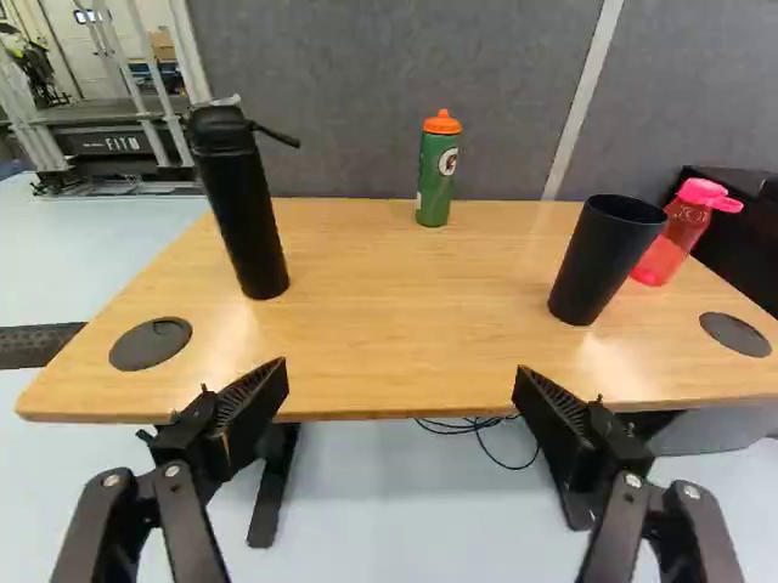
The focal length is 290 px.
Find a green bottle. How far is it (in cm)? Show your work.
Pixel: (437, 170)
Endpoints: (418, 166), (454, 170)
Size in the image = √((454 - 418)² + (170 - 166)²) = 36 px
Physical size ≈ 7.3 cm
Depth = focal length × physical size / size in the image = 290 × 7.3 / 36 = 58.8 cm
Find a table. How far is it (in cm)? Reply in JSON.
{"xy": [390, 304], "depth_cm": 44.4}
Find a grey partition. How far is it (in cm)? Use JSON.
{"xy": [390, 97], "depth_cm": 64.9}
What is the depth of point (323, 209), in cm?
70.5
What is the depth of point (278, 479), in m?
0.860
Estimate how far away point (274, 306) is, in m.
0.429
